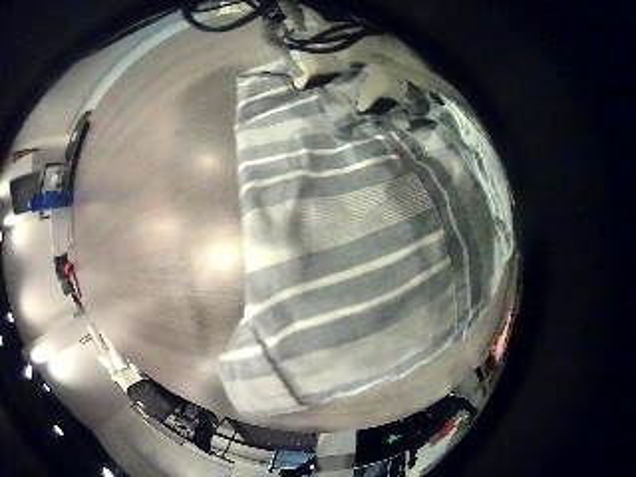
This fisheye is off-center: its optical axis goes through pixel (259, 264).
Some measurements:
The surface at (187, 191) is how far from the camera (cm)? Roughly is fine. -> around 11cm
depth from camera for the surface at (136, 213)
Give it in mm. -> around 138mm
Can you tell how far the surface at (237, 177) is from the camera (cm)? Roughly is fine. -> around 10cm
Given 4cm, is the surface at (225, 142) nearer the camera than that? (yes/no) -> no
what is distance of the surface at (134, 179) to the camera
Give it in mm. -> around 130mm
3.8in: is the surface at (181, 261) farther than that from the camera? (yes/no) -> yes
